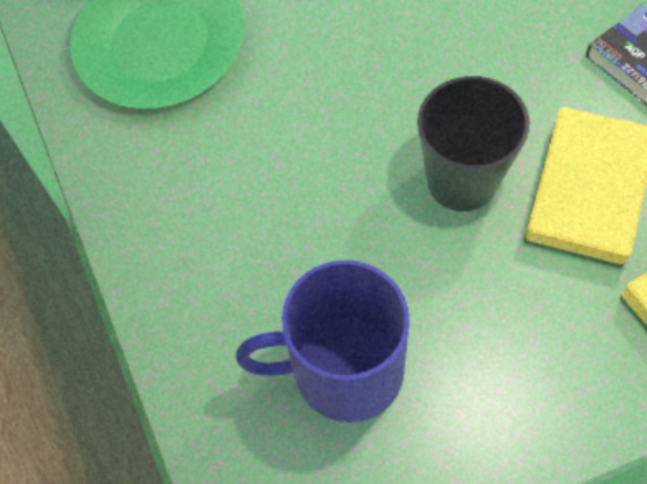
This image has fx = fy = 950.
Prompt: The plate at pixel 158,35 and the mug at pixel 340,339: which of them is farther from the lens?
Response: the plate

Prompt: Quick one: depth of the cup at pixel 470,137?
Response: around 77.2 cm

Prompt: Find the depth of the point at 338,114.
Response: around 81.4 cm

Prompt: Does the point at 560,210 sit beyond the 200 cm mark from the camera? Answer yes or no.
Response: no

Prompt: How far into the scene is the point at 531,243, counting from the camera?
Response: around 75.3 cm

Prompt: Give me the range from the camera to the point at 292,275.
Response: around 75.5 cm

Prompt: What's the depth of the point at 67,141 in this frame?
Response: around 81.6 cm

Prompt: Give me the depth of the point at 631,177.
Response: around 74.8 cm

